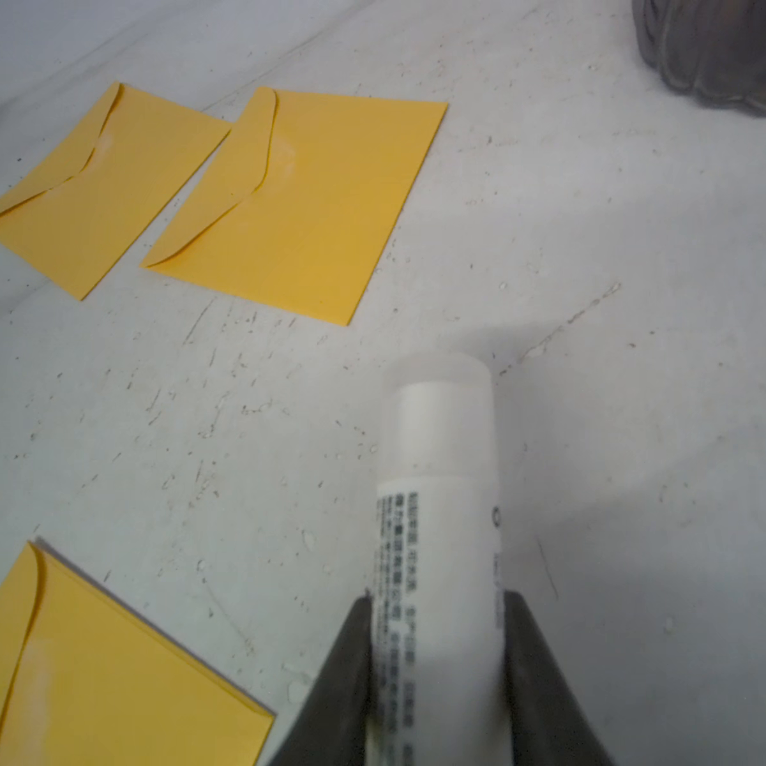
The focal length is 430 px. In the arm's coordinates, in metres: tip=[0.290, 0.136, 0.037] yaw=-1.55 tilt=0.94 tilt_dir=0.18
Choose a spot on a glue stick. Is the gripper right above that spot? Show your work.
Glue stick: pixel (436, 505)
Spot straight below the gripper: (437, 619)
Offset right in the image ≈ 0.005 m
Offset up in the image ≈ 0.018 m
Image right, in the arm's axes = (cos(yaw), sin(yaw)) = (cos(-1.55), sin(-1.55)) = (0.021, -1.000)
Image up, in the arm's axes = (-sin(yaw), cos(yaw)) = (1.000, 0.021)
Move = offset right · image right + offset up · image up = 0.005 · (0.021, -1.000) + 0.018 · (1.000, 0.021) = (0.018, -0.005) m
New position = tip + move = (0.290, 0.136) + (0.018, -0.005) = (0.308, 0.131) m
Length of the move = √(0.018² + (-0.005)²) = 0.019 m
Lined up (within 0.02 m)? 0.019 < 0.02, so yes
